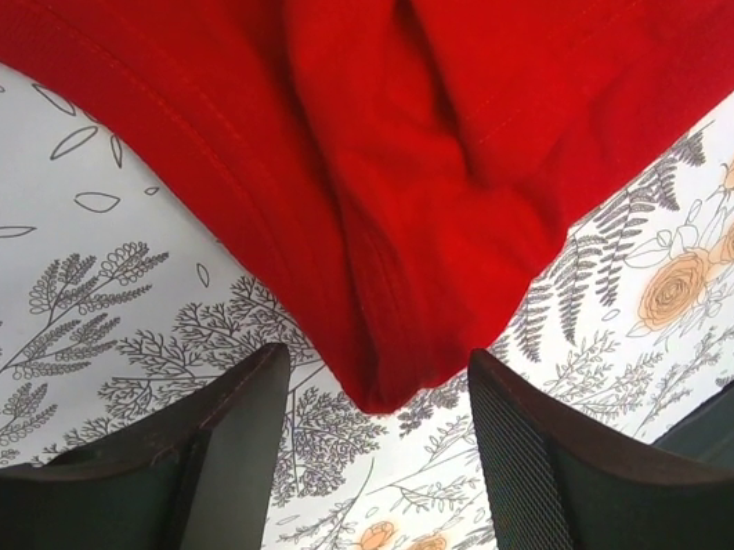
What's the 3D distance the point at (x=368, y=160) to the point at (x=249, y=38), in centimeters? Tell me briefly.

Going straight from the point at (x=368, y=160) to the point at (x=249, y=38) covers 3.7cm.

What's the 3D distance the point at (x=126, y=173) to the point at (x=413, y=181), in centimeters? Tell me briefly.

Going straight from the point at (x=126, y=173) to the point at (x=413, y=181) covers 6.8cm.

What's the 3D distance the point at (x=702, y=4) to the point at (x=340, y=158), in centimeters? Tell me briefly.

Going straight from the point at (x=702, y=4) to the point at (x=340, y=158) covers 11.0cm.

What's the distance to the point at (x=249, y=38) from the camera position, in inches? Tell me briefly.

The depth of the point at (x=249, y=38) is 4.6in.

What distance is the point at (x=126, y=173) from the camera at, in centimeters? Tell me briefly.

Measured from the camera, the point at (x=126, y=173) is 12.6cm away.

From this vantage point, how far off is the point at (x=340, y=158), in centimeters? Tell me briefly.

The point at (x=340, y=158) has a depth from the camera of 12.6cm.

